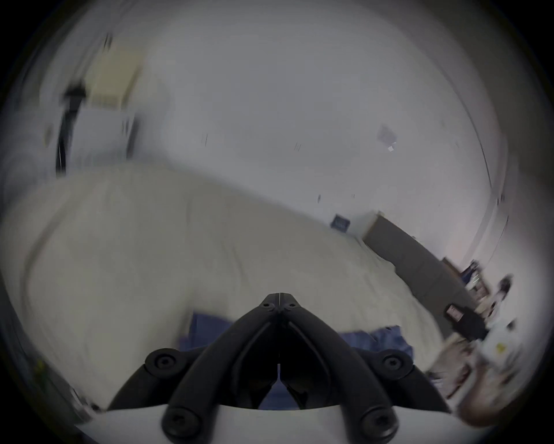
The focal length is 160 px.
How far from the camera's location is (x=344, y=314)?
1.419 feet

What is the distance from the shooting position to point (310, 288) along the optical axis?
477mm

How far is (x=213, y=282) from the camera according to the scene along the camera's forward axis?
32.0 centimetres

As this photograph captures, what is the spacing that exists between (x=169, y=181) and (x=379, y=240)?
1336 millimetres

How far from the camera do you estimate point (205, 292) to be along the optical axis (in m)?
0.291

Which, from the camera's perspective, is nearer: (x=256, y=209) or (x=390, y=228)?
(x=256, y=209)

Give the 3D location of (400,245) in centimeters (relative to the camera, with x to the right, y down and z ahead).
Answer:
(84.3, 15.7, 91.9)

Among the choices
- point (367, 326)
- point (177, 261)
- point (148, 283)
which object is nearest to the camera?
point (148, 283)

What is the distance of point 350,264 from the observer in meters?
0.761

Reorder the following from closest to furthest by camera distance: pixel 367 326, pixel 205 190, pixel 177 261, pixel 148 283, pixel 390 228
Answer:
pixel 148 283 < pixel 177 261 < pixel 367 326 < pixel 205 190 < pixel 390 228

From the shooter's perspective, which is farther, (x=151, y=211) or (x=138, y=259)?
(x=151, y=211)

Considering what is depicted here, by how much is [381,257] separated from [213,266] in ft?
3.668

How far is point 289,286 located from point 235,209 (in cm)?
37.3

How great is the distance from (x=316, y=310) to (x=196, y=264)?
0.333 metres

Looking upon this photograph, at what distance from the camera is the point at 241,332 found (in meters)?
0.064

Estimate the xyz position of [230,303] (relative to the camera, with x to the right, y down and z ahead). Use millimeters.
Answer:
(-96, 165, 301)

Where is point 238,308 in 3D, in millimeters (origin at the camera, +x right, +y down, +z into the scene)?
(-80, 176, 300)

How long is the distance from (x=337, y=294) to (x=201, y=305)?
44.1 centimetres

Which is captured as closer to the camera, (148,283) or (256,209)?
(148,283)

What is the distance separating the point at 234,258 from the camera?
416mm

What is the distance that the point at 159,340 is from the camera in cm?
16.4

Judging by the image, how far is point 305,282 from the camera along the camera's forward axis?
1.602ft

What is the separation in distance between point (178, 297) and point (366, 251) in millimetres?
1123
